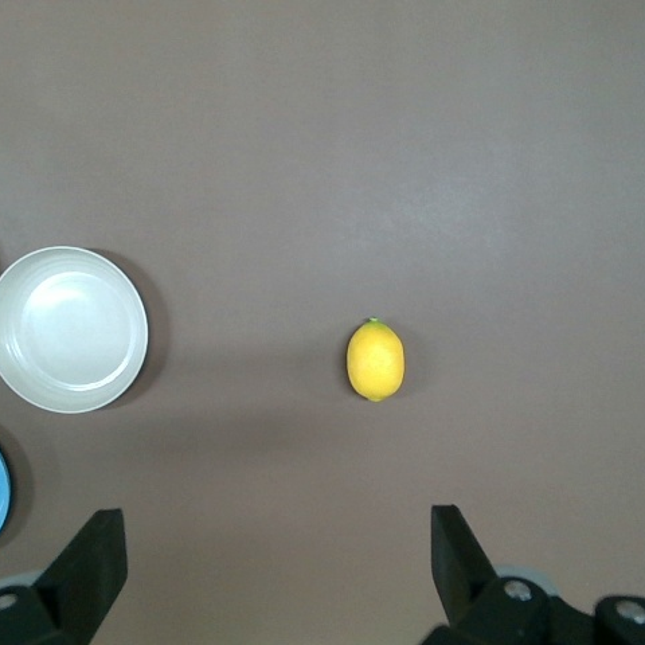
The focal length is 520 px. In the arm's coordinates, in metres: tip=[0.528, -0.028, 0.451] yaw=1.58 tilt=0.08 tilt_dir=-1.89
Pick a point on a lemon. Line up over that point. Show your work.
Lemon: pixel (374, 352)
Going straight down, the gripper lands at: (330, 340)
Offset right in the image ≈ 0.048 m
Offset up in the image ≈ -0.006 m
Image right, in the arm's axes = (cos(yaw), sin(yaw)) = (cos(1.58), sin(1.58)) = (-0.009, 1.000)
Image up, in the arm's axes = (-sin(yaw), cos(yaw)) = (-1.000, -0.009)
Move = offset right · image right + offset up · image up = 0.048 · (-0.009, 1.000) + (-0.006) · (-1.000, -0.009) = (0.006, 0.048) m
New position = tip + move = (0.528, -0.028) + (0.006, 0.048) = (0.534, 0.020) m
Distance to move = √(0.006² + 0.048²) = 0.048 m
Lined up before moving (within 0.02 m)? 0.048 ≥ 0.02, so no
